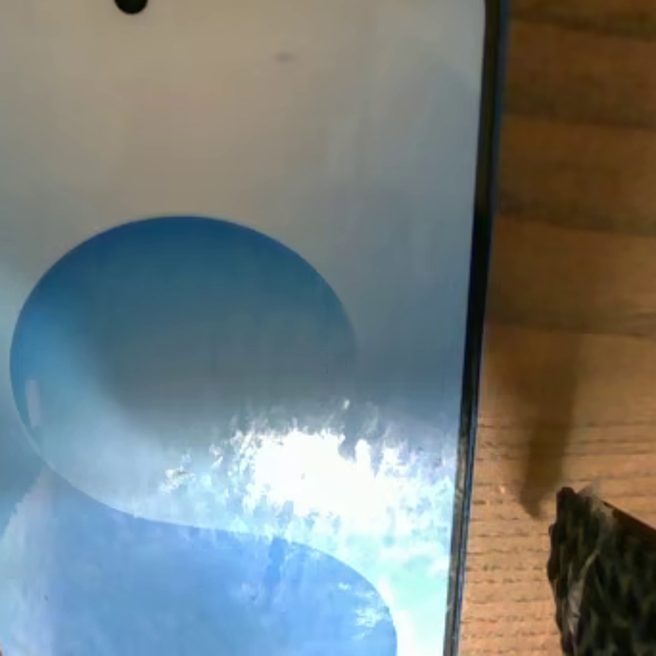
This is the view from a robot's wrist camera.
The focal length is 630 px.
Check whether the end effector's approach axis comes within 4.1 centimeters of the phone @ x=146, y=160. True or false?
false
